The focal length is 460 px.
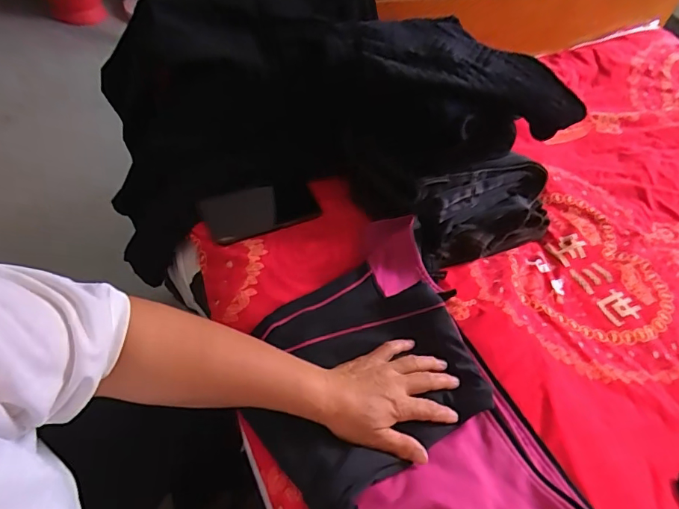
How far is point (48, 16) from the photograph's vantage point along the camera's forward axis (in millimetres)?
1666

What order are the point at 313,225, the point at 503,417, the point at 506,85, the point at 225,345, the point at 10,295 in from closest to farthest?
the point at 10,295 → the point at 225,345 → the point at 503,417 → the point at 506,85 → the point at 313,225

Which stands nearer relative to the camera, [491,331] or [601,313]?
[491,331]

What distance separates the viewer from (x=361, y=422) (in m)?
0.441

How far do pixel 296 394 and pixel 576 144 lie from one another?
0.819 metres

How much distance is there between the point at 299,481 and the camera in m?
0.417

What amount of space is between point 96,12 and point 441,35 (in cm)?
142.8

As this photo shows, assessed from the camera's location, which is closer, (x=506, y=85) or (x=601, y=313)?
(x=506, y=85)

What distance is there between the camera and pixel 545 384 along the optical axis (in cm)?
54.4

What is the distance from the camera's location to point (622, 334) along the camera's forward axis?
26.16 inches

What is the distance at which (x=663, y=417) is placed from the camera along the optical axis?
580mm

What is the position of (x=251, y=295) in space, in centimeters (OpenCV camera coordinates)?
(-10.6, 5.0, 55.2)

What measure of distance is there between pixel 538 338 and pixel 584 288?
16.4 centimetres

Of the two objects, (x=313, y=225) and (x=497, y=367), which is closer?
(x=497, y=367)

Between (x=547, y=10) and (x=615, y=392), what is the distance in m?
0.776

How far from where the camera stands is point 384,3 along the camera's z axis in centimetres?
78.1

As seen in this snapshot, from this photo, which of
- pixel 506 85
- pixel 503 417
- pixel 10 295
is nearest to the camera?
pixel 10 295

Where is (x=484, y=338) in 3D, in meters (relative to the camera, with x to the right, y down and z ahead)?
(0.182, 0.106, 0.579)

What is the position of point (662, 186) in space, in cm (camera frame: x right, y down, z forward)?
(62.1, -13.0, 88.2)

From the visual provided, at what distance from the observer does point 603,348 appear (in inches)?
25.24

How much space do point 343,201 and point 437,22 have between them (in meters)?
0.329

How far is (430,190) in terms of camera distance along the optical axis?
24.05 inches

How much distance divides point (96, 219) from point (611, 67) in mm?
1709
